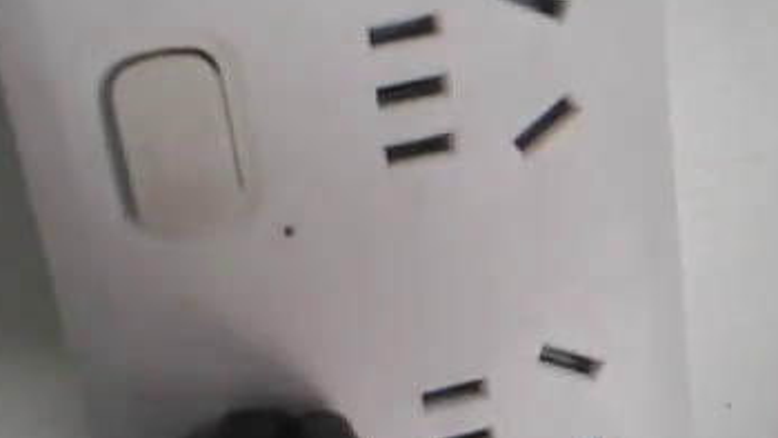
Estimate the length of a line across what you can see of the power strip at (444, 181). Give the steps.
Real size ≈ 6.7 cm
Edges: (39, 211), (671, 165)
Size in the image = √((671 - 39)² + (211 - 165)²) = 634 px
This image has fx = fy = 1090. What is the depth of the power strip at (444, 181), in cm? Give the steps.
Depth = focal length · real size / size in the image = 1090 · 6.7 / 634 = 11.5 cm
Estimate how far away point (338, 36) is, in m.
0.107
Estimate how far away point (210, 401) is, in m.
0.118
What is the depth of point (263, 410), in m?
0.119
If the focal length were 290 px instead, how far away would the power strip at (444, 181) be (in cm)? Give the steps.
Depth = focal length · real size / size in the image = 290 · 6.7 / 634 = 3.1 cm
